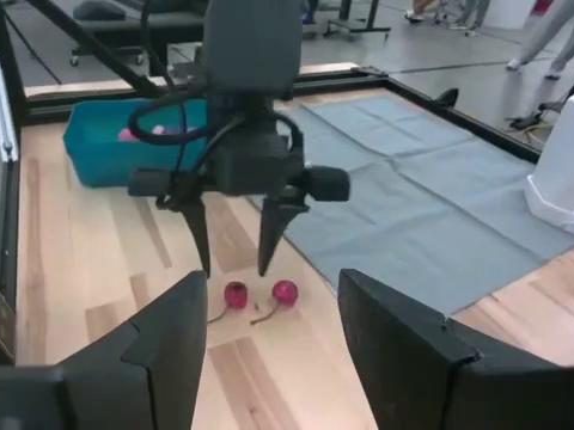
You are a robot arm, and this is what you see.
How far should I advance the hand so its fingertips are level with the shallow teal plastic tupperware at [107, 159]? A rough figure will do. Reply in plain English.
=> For the fingertips to be even with the shallow teal plastic tupperware at [107, 159], the arm must advance 36 cm.
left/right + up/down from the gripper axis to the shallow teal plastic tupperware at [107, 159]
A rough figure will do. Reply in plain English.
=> In the end effector's frame, pointing the fingers straight at the shallow teal plastic tupperware at [107, 159] calls for a shift of 17 cm to the left and 4 cm down.
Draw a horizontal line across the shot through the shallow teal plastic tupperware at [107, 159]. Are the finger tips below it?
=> Yes.
